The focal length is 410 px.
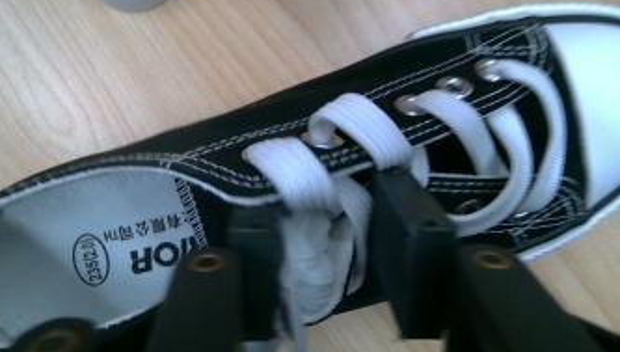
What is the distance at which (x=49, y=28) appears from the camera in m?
0.15

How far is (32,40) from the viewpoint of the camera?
154 millimetres

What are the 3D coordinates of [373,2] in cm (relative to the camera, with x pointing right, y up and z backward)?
(2.6, 7.2, -16.8)

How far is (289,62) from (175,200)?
0.07 m

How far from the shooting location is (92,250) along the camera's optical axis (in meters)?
0.13

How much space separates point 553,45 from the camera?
13.2cm

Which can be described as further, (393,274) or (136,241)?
(136,241)

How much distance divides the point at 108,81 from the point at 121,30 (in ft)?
0.07

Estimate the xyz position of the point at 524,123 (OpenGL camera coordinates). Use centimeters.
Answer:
(6.5, 1.6, -12.6)

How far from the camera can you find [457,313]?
7.1 cm

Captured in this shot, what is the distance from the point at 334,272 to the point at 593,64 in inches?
4.39

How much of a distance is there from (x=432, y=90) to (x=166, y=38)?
111 mm

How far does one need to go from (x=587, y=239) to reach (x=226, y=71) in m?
0.17

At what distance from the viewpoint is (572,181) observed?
13.7 centimetres

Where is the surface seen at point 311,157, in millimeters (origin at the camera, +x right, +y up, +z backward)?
(0, 4, -87)

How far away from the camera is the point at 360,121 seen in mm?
90

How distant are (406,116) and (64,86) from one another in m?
0.14

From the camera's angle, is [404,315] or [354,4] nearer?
[404,315]

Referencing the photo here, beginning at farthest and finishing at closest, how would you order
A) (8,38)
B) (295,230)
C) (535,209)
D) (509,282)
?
1. (8,38)
2. (535,209)
3. (295,230)
4. (509,282)

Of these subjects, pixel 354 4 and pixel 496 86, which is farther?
pixel 354 4

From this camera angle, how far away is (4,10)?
0.500ft

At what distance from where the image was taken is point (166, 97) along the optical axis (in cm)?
16.0

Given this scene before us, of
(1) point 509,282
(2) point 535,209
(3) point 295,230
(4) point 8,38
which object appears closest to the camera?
(1) point 509,282
